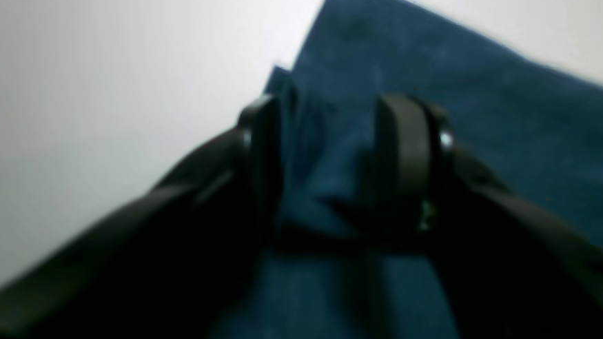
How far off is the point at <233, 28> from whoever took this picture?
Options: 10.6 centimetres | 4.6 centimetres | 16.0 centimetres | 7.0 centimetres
16.0 centimetres

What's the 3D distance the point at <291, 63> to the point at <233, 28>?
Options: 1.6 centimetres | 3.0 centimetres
3.0 centimetres

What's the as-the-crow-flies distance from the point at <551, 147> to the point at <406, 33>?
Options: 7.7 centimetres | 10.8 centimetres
7.7 centimetres

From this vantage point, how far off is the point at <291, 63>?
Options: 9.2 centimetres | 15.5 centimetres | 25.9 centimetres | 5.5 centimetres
15.5 centimetres

